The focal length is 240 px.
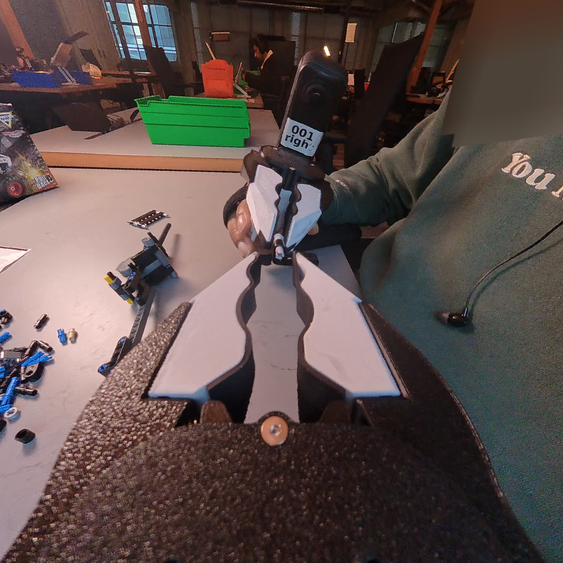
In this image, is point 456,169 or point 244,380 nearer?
point 244,380

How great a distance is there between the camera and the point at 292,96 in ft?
0.72

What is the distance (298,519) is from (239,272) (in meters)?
0.09

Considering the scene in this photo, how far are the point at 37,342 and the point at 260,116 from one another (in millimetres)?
1367

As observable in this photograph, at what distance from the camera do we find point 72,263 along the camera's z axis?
31.7 cm

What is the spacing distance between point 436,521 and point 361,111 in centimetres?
145.7

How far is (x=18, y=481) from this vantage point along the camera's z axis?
0.15 m

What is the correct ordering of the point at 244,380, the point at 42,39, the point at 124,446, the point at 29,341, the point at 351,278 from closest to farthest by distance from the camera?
the point at 124,446
the point at 244,380
the point at 29,341
the point at 351,278
the point at 42,39

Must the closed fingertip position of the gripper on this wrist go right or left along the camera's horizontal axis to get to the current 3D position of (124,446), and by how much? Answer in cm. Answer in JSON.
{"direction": "left", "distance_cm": 3.5}

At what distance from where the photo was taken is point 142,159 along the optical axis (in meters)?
0.60

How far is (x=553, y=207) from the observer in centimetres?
16.1

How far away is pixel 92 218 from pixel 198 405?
1.590 feet

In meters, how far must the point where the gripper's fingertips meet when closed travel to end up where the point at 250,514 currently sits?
0.12

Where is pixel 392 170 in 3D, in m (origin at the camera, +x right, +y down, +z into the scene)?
(0.182, -0.181, 0.387)

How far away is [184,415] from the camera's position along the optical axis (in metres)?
0.06

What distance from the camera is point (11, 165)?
0.43 meters

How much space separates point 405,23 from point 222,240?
24.078ft

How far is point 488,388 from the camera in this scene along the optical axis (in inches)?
6.56

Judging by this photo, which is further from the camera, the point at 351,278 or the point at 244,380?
the point at 351,278

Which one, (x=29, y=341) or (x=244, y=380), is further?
(x=29, y=341)

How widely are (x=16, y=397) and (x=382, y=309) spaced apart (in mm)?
327

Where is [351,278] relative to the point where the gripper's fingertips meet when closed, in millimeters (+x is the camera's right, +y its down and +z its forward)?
(96, 10, 170)

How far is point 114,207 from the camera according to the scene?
1.462 ft

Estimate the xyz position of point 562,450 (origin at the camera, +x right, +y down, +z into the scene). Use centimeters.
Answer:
(16.2, 9.7, 13.6)

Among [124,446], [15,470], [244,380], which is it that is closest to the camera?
[124,446]

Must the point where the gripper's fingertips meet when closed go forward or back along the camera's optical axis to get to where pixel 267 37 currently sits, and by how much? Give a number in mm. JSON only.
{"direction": "forward", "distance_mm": 4533}

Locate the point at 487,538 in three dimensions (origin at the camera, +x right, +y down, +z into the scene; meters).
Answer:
(0.034, 0.042, 0.039)
